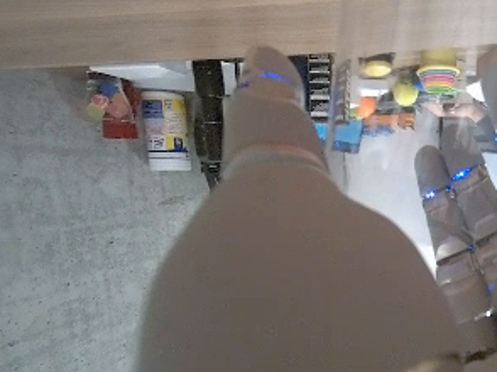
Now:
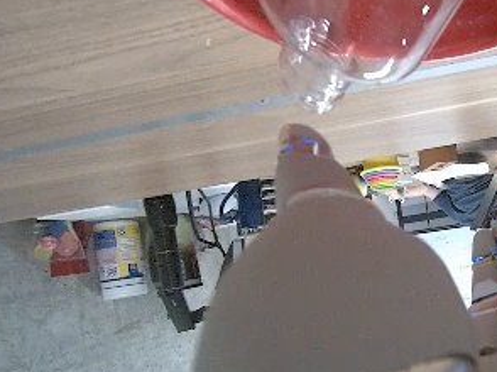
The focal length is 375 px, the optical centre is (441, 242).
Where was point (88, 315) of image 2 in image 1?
[137, 181]
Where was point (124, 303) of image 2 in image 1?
[169, 176]
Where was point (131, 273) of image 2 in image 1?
[176, 147]
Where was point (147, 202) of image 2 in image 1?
[196, 66]
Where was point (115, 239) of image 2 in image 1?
[162, 110]
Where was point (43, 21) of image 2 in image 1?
out of view
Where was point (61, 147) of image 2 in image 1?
out of view
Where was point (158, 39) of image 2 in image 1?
out of view
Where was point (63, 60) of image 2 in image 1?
out of view
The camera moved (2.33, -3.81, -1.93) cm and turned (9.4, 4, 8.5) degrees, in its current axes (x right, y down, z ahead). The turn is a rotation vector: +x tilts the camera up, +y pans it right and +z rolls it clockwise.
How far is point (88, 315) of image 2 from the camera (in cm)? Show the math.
Same point in image 1: (137, 181)
Lens distortion: small, but non-square pixels can throw off triangulation
Estimated depth ≈ 106.1 cm
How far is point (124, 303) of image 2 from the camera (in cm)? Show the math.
Same point in image 1: (169, 176)
Lens distortion: small, but non-square pixels can throw off triangulation
Estimated depth ≈ 117.0 cm
